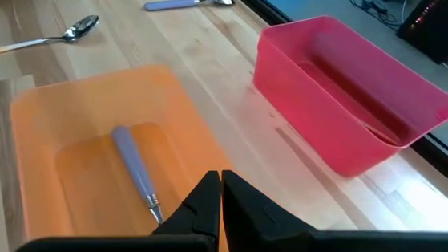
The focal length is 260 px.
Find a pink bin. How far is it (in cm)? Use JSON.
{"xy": [361, 107], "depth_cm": 33.3}
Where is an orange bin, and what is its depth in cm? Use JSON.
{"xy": [83, 201], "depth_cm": 21.8}
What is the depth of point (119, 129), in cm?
26.0
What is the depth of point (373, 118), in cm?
32.3
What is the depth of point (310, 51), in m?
0.366
